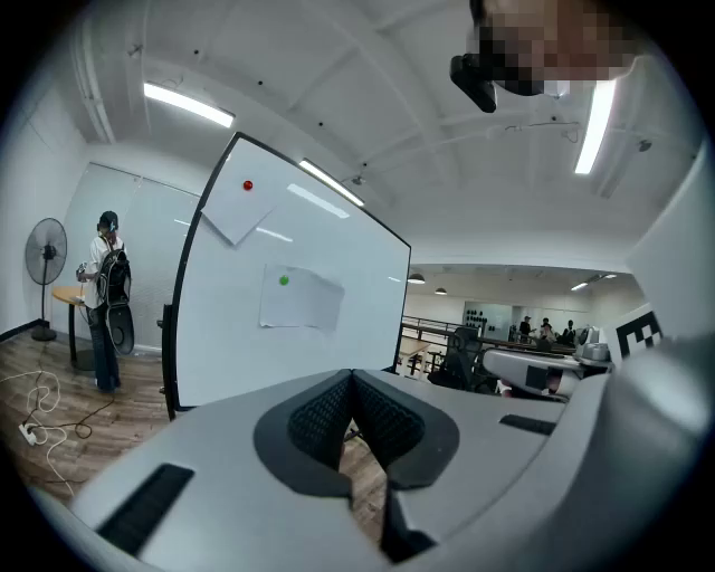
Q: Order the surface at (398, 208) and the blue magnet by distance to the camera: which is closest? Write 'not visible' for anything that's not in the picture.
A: not visible
Q: How far apart are the surface at (389, 293) and the surface at (268, 141) in real space, point to point? In meters, please.
A: About 3.08 meters, straight-line.
Q: The surface at (498, 259) vs the red magnet: is the first one nearer the camera? Write 1 for yes and 0 for no. Write 'not visible' for anything that's not in the picture.
A: 0
